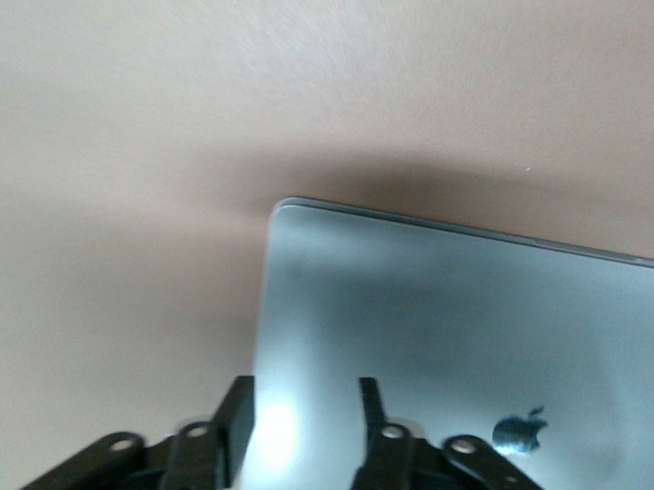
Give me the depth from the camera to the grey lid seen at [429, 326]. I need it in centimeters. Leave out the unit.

20.3

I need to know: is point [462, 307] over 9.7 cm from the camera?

yes

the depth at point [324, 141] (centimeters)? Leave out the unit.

17.7

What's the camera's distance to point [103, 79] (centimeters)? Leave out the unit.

16.9

